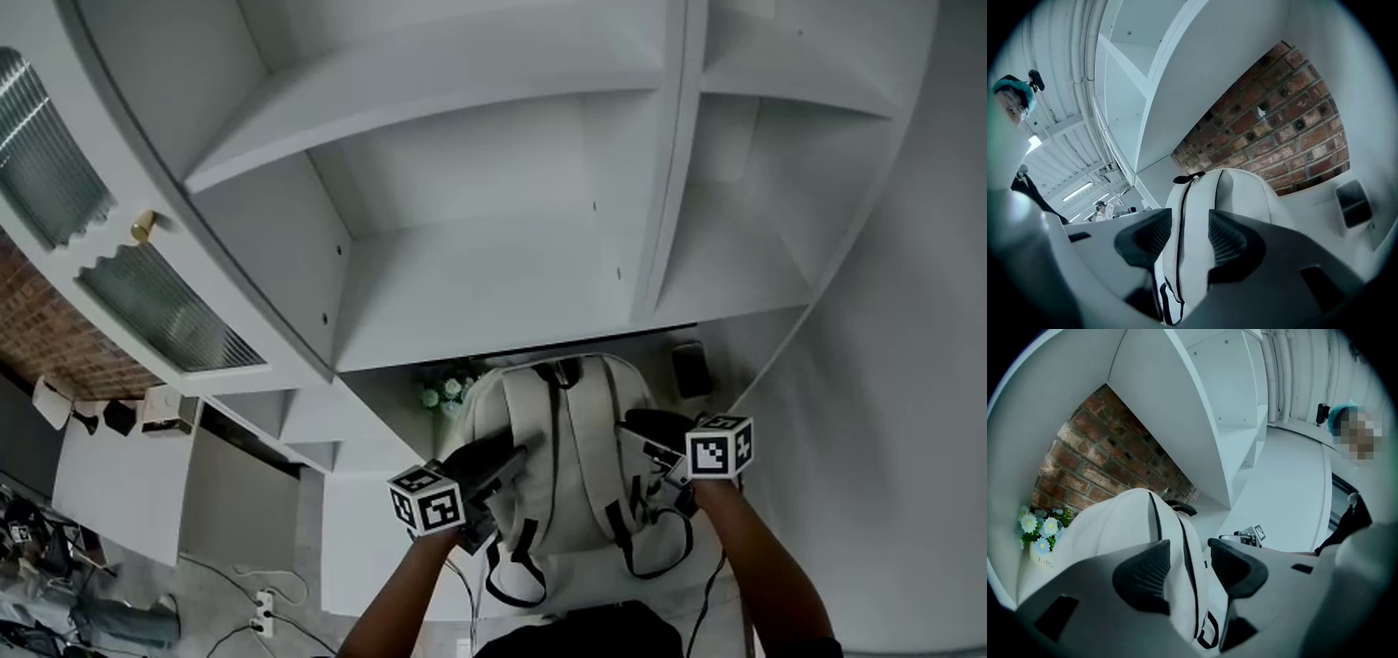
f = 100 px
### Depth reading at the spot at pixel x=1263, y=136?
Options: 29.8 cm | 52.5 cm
29.8 cm

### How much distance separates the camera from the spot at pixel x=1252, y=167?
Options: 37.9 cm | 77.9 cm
37.9 cm

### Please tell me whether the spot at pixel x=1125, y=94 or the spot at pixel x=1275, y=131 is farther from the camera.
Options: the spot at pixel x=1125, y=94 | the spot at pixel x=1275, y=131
the spot at pixel x=1125, y=94

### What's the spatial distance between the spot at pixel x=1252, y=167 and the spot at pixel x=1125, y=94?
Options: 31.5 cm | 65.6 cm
65.6 cm

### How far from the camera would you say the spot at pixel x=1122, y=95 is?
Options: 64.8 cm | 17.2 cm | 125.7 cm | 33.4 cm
33.4 cm

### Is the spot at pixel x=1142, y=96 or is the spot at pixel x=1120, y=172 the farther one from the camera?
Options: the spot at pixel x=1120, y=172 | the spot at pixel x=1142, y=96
the spot at pixel x=1120, y=172

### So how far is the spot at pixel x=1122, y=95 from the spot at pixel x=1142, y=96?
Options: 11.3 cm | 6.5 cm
11.3 cm

